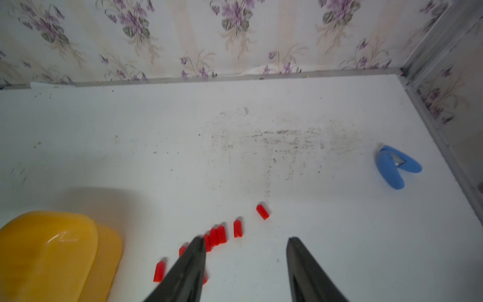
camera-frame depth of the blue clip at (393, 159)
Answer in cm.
about 28.3 cm
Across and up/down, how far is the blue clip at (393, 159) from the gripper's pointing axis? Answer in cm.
25.1 cm right, 5.2 cm down
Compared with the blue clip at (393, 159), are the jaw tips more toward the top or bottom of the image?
bottom
